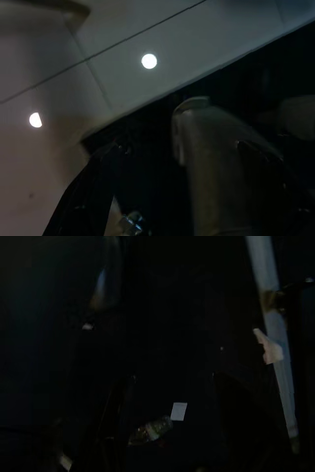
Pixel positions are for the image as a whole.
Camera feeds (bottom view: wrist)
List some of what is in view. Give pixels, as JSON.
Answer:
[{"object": "small bottle", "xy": [150, 430]}, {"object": "pale scrap", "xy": [178, 410]}]

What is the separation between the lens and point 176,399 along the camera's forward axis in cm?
64.7
